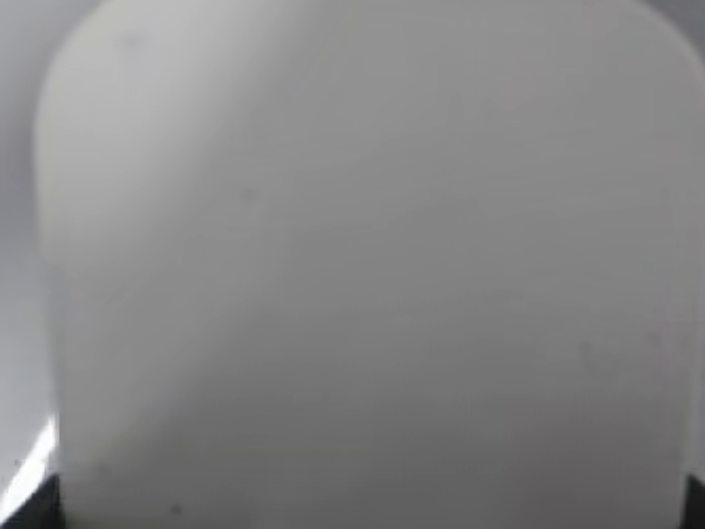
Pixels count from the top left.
* **the eraser at x=371, y=339 range from camera:** 10.0 centimeters.
* **distance camera to the point at x=600, y=398:** 10.0 centimeters.
* **est. distance the point at x=293, y=369 to the eraser at x=371, y=339:** 0.8 centimeters.
* **distance between the point at x=657, y=455 and the point at x=517, y=22:** 4.4 centimeters.
* **est. distance the point at x=113, y=108 to the point at x=684, y=475:** 6.6 centimeters.
* **Euclidean the point at x=600, y=398–the point at x=388, y=470:** 2.2 centimeters.
